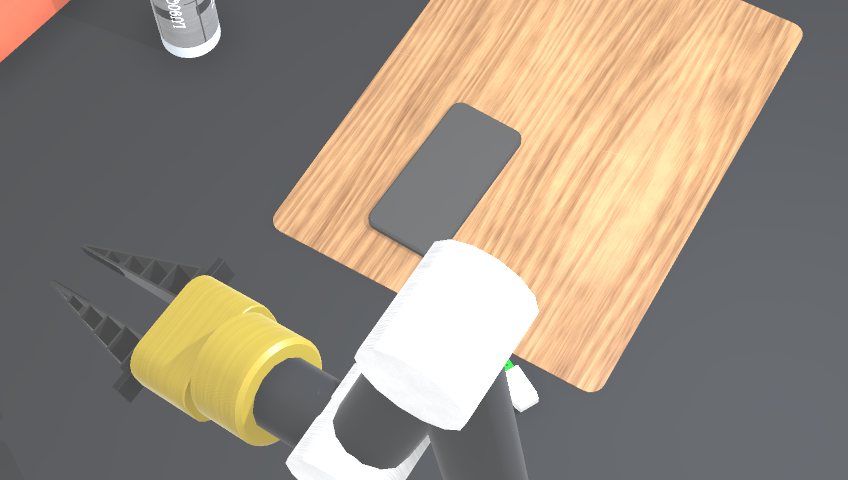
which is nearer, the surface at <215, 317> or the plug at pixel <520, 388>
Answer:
the surface at <215, 317>
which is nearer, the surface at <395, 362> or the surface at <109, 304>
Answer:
the surface at <395, 362>
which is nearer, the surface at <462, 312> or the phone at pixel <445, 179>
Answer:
the surface at <462, 312>
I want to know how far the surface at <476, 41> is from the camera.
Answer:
127.9 cm
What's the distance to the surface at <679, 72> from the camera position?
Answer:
126.0 cm
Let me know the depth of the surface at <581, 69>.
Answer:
126.3 cm
